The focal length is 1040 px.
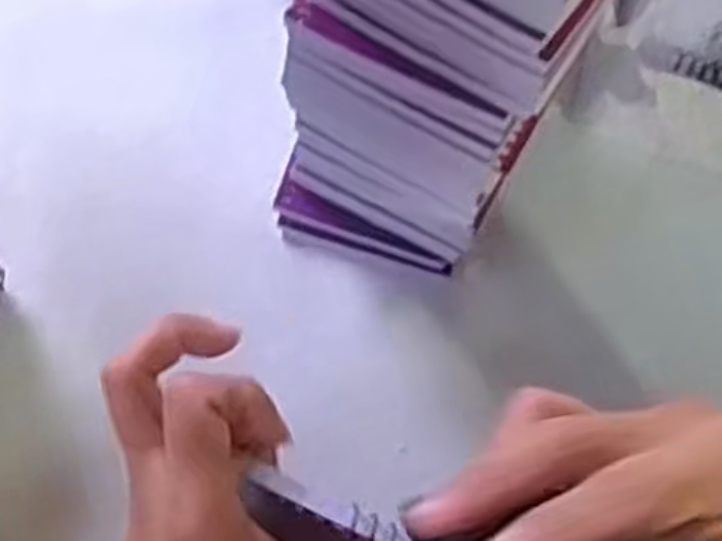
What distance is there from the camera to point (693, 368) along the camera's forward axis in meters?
0.472

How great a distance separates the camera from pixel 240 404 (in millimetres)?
328

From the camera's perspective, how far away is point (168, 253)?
0.452m

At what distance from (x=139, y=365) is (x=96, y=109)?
190 mm

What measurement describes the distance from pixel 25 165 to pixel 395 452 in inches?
8.16

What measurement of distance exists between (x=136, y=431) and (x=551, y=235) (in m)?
0.225

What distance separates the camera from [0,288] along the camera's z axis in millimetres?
417

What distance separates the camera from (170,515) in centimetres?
32.1

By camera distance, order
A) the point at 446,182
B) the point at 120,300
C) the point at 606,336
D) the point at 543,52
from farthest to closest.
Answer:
the point at 606,336 → the point at 120,300 → the point at 446,182 → the point at 543,52

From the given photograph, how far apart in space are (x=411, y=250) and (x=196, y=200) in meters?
0.099

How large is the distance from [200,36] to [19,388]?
0.205 m

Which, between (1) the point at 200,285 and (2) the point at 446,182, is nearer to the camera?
(2) the point at 446,182

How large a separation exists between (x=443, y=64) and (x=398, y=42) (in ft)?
0.054

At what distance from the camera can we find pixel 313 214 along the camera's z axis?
1.506 ft

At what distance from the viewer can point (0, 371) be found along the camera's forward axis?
0.400 metres

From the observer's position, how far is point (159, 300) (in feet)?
1.444

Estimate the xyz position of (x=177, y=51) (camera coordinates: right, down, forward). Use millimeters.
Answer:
(-91, -109, 505)

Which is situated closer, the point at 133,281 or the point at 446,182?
the point at 446,182

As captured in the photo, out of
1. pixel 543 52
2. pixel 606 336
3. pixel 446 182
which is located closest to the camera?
pixel 543 52

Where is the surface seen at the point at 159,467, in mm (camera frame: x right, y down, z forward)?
(-64, 62, 326)

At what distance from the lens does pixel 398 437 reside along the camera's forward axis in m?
0.430

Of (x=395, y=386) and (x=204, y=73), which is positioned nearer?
(x=395, y=386)

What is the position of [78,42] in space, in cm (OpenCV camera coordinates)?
(-14.0, -11.3, 49.9)
